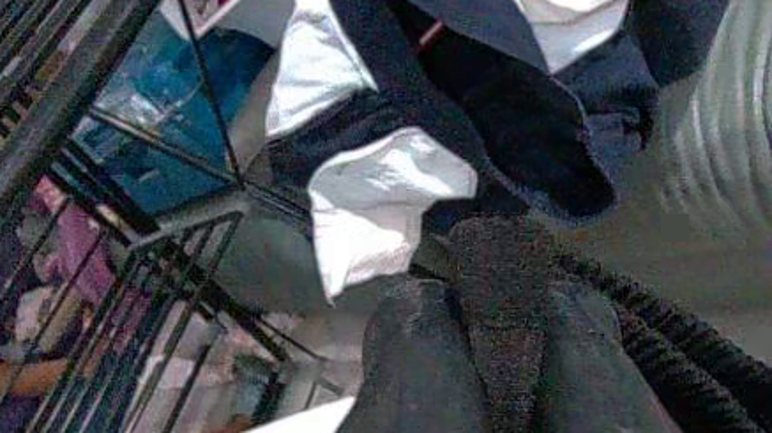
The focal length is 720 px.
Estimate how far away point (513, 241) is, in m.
0.08
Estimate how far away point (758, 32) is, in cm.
58.5
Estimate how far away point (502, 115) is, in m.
0.45
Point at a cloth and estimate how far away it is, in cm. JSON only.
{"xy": [534, 92], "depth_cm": 43.3}
